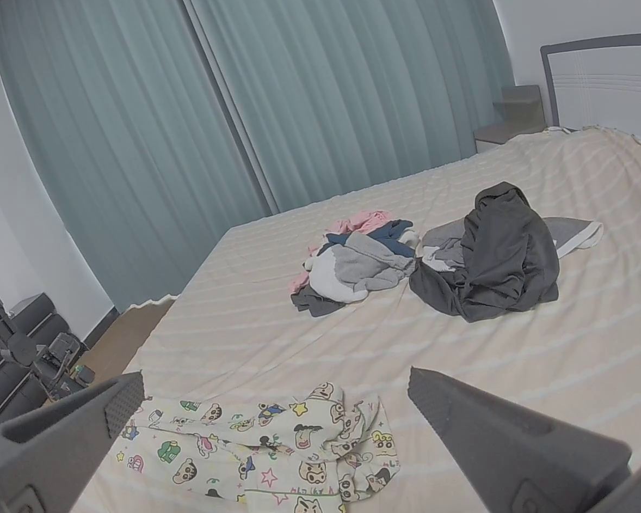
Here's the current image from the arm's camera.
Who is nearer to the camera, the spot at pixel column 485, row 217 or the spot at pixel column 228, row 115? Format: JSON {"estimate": "spot at pixel column 485, row 217"}
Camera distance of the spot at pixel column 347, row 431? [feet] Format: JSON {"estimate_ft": 1.3}
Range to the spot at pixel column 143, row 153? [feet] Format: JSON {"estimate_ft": 5.0}
